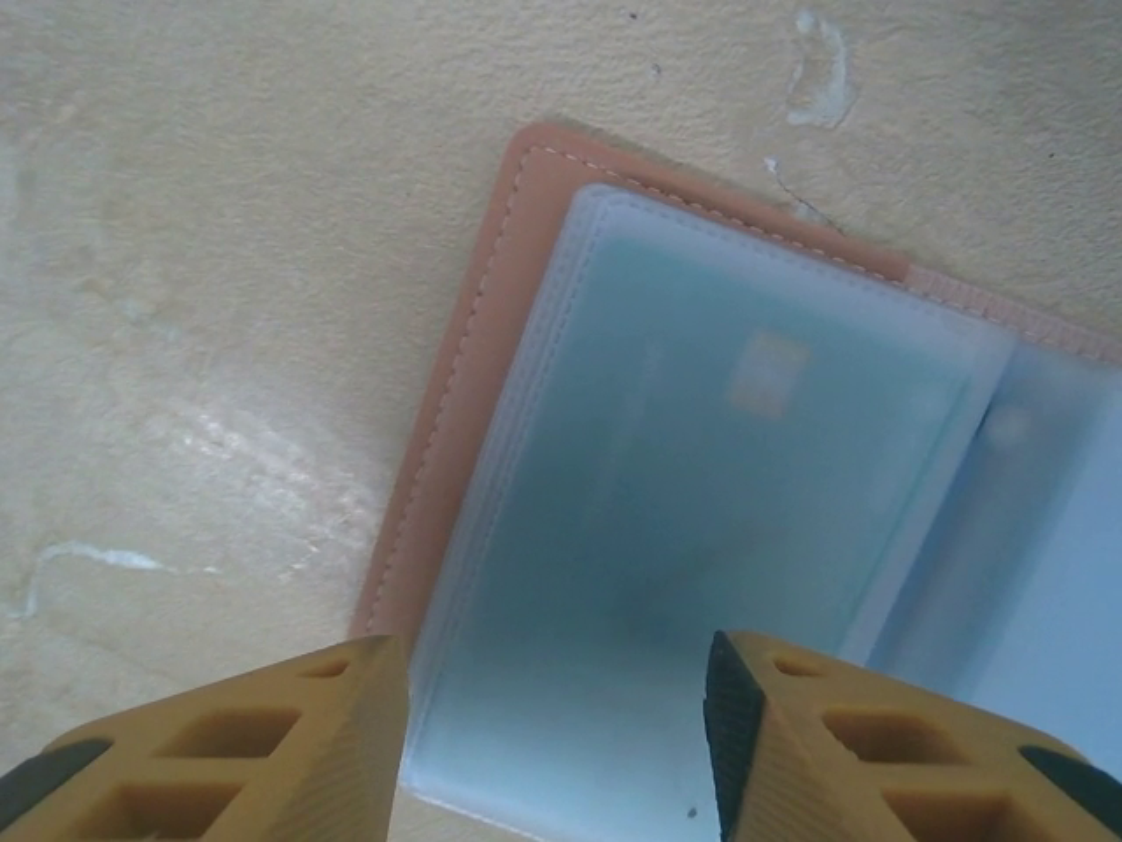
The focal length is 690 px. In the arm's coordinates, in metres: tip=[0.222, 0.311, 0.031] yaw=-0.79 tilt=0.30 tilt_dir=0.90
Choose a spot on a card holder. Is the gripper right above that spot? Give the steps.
Card holder: at (460, 439)
Where the gripper would land: (565, 625)
Error right in the picture ≈ -0.016 m
Error up in the picture ≈ 0.028 m
Picture right, in the arm's axes = (cos(yaw), sin(yaw)) = (cos(-0.79), sin(-0.79)) = (0.704, -0.710)
Picture up, in the arm's axes = (-sin(yaw), cos(yaw)) = (0.710, 0.704)
Move = error right × picture right + error up × picture up = -0.016 × (0.704, -0.710) + 0.028 × (0.710, 0.704) = (0.009, 0.031) m
Target = tip + move = (0.222, 0.311) + (0.009, 0.031) = (0.231, 0.342) m
Length of the move = √(0.009² + 0.031²) = 0.032 m
Lined up (within 0.02 m)? 0.032 ≥ 0.02, so no
